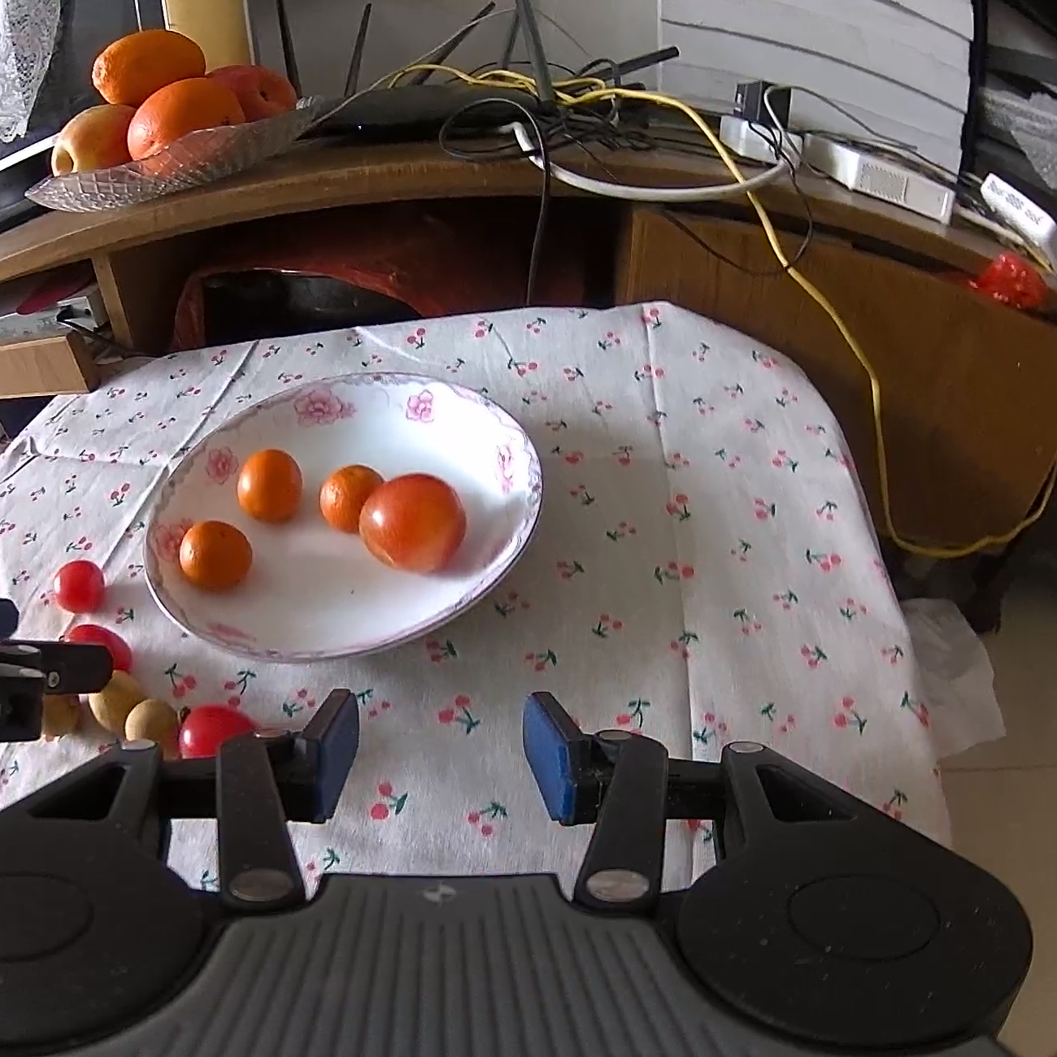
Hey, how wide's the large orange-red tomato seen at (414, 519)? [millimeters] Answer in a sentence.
The large orange-red tomato seen at (414, 519) is approximately 42 mm in width.
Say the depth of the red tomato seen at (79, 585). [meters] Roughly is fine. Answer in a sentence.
Looking through the camera, the red tomato seen at (79, 585) is about 0.26 m away.
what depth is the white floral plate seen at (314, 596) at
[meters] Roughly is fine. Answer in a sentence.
The camera sees the white floral plate seen at (314, 596) at a depth of 0.26 m.
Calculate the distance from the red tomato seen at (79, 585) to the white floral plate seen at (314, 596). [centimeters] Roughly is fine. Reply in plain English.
Straight-line distance, the red tomato seen at (79, 585) to the white floral plate seen at (314, 596): 12 cm.
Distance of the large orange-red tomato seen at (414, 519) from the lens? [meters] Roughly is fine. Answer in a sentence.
The large orange-red tomato seen at (414, 519) has a depth from the camera of 0.24 m.
